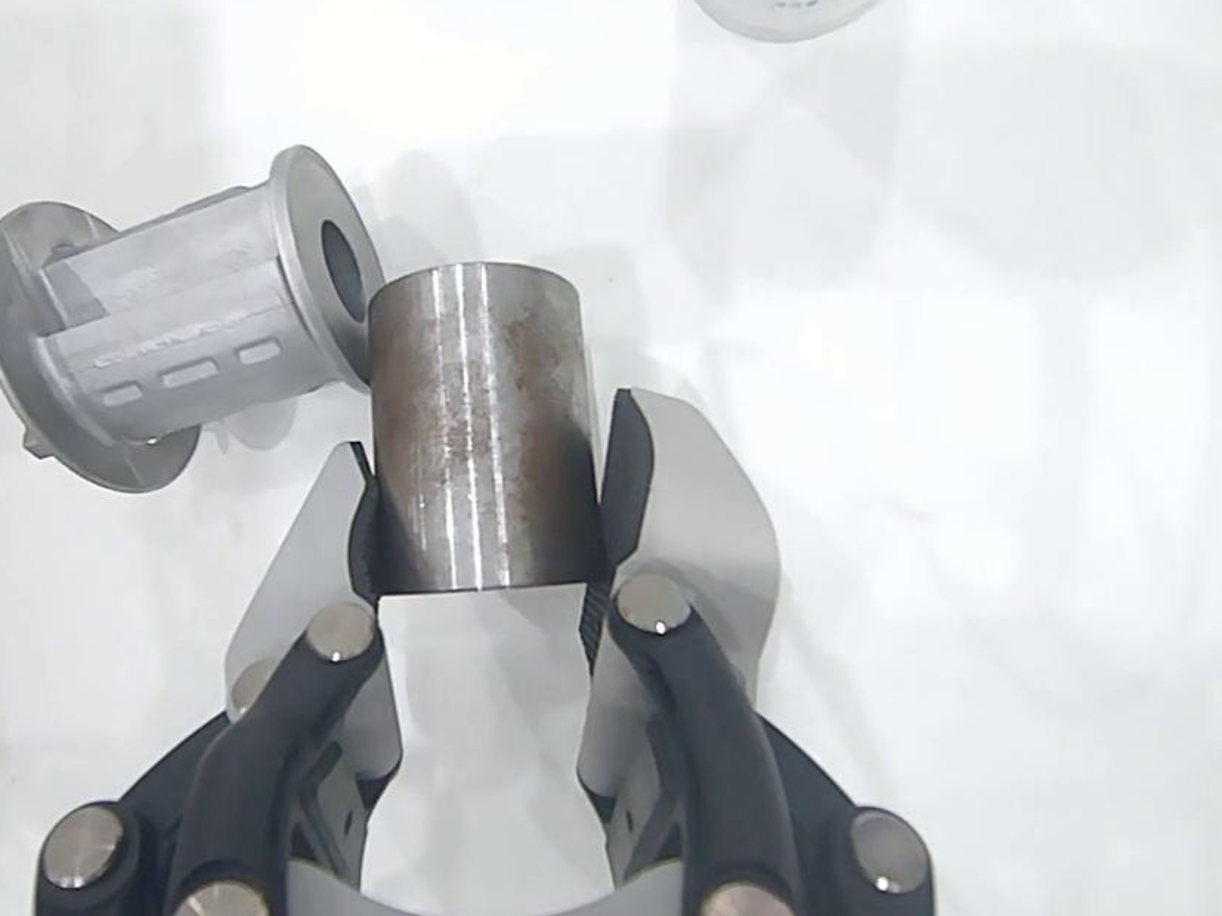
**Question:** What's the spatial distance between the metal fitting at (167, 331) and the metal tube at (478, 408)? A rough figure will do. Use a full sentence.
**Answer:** The actual distance between the metal fitting and the metal tube is close to 2 inches.

